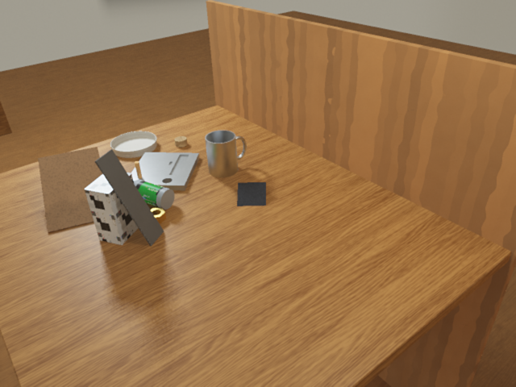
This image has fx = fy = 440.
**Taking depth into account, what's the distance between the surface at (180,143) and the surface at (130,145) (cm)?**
Around 17.0cm

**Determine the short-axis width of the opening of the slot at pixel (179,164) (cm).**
Around 2.9cm

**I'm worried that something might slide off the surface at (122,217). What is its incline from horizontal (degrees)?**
Around 90 deg

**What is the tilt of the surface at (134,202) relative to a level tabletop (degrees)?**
Around 65 deg

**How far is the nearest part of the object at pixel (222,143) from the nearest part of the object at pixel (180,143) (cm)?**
Around 16.7cm

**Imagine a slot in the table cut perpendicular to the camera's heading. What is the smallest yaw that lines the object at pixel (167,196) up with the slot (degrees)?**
Around 30 deg

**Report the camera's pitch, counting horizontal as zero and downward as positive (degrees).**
Around 33 deg

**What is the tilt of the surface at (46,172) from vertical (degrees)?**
Around 68 deg

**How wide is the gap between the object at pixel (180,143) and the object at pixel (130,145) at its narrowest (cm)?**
Around 5.7cm

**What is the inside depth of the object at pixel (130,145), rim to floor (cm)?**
Around 2.1cm

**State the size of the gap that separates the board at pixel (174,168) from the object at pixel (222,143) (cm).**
Around 4.4cm

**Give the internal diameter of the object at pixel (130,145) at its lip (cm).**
Around 14.4cm

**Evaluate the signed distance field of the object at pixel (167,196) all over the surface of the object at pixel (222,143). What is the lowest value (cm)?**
Around 15.6cm

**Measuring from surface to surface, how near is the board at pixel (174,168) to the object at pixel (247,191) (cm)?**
Around 14.8cm

